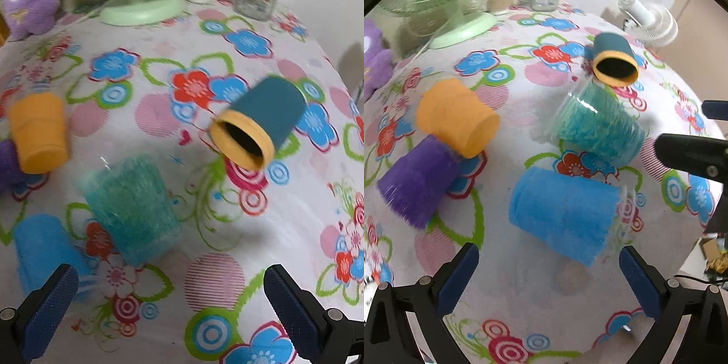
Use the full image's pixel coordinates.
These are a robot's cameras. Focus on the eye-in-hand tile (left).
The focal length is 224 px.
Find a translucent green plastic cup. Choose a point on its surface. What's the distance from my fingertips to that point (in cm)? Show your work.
Where the fingertips would meet: at (172, 264), depth ≈ 12.9 cm
Translucent green plastic cup: at (133, 212), depth ≈ 15.7 cm
Forward = object depth - fingertip depth = 15.7 - 12.9 = 2.8 cm
Right of the fingertips ≈ -2.8 cm
Down from the fingertips ≈ -2.9 cm
Distance = √(forward² + right² + down²) = √(2.8² + (-2.8)² + (-2.9)²) = 4.9 cm
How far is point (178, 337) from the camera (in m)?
0.182
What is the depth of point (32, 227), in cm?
16.2
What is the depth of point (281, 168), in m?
0.222
